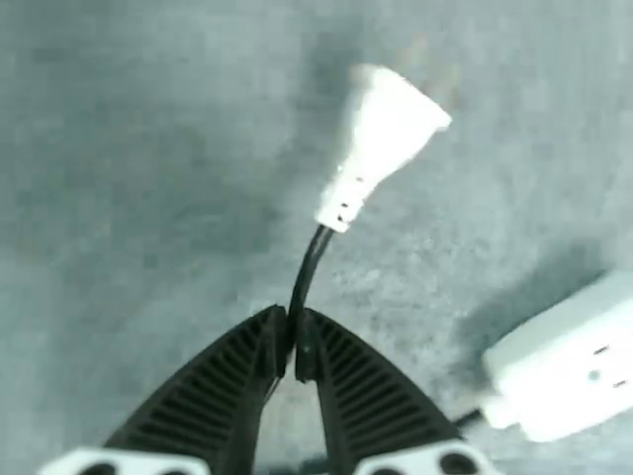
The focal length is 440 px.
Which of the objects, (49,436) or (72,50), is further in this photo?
(49,436)

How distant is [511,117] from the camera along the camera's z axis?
12.4 centimetres

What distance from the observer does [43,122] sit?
13.1 centimetres

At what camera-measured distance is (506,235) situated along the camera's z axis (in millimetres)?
132

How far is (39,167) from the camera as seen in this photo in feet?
0.44

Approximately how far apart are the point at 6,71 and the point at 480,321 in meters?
0.16

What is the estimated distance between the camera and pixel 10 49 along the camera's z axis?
0.413ft

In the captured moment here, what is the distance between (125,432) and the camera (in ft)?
0.27

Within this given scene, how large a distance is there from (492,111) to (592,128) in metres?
0.03

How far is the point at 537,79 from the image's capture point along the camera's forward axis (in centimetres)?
12.2

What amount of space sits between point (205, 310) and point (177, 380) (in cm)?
5.0

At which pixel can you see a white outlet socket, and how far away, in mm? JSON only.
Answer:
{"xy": [563, 377], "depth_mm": 123}

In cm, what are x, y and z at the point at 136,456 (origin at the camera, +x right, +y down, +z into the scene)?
(-3.2, 3.6, 7.4)

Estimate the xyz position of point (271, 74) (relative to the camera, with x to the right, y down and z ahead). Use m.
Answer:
(-0.016, -0.046, 0.125)

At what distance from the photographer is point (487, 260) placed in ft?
0.44

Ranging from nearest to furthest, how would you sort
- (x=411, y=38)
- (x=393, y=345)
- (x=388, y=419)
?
(x=388, y=419), (x=411, y=38), (x=393, y=345)

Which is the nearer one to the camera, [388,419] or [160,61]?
[388,419]

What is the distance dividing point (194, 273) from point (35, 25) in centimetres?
8.3
